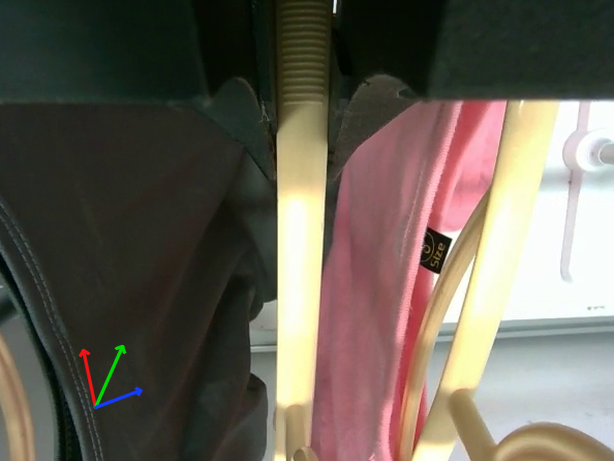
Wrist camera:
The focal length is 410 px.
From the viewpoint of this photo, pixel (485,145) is 52.0 cm away.
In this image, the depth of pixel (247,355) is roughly 39.2 cm.
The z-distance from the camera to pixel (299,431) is 12.4 cm.
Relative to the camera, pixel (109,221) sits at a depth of 21.6 cm.
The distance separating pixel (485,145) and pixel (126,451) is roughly 50.1 cm.
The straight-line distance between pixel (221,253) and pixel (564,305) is 51.4 cm.
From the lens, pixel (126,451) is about 20.4 cm away.
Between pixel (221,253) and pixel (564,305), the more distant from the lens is pixel (564,305).
